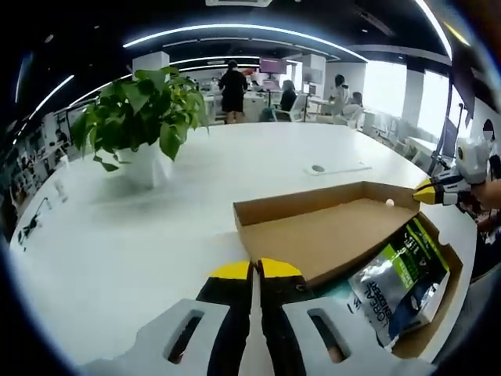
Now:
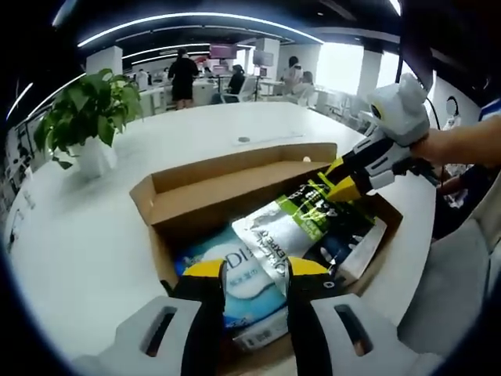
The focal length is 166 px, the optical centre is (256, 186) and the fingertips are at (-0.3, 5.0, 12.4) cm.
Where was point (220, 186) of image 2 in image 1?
[315, 225]
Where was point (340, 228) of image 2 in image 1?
[425, 276]
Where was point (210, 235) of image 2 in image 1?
[325, 288]
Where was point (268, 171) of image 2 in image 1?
[356, 213]
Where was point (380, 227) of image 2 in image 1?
[447, 274]
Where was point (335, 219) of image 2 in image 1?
[424, 268]
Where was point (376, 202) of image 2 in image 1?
[448, 251]
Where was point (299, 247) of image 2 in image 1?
[396, 296]
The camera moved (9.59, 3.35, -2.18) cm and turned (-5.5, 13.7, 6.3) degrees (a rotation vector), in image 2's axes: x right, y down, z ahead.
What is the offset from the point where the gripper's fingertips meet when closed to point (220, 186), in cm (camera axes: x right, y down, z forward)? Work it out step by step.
Match in image 1: (315, 225)
Lens distortion: too large to triangulate
Depth ≈ 24.4 cm
Right of the camera = (x − centre x) × depth ÷ focal length = (220 − 256) × 24.4 ÷ 166 = -5.3 cm
Down from the camera = (y − centre y) × depth ÷ focal length = (186 − 186) × 24.4 ÷ 166 = 0.0 cm
Offset = (right, down, depth) − fingertips = (-5.3, 0.0, 24.4) − (-0.3, 5.0, 12.4) = (-5.0, -5.0, 12.0) cm
If I closed now, would that point be between the fingertips? no
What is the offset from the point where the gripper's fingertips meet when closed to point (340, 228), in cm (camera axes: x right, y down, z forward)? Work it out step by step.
Match in image 1: (425, 276)
Lens distortion: too large to triangulate
Depth ≈ 18.3 cm
Right of the camera ≈ 10.4 cm
Down from the camera ≈ 5.2 cm
Offset = (right, down, depth) − fingertips = (10.4, 5.2, 18.3) − (-0.3, 5.0, 12.4) = (10.7, 0.2, 5.9) cm
If I closed now, would that point be between the fingertips? no
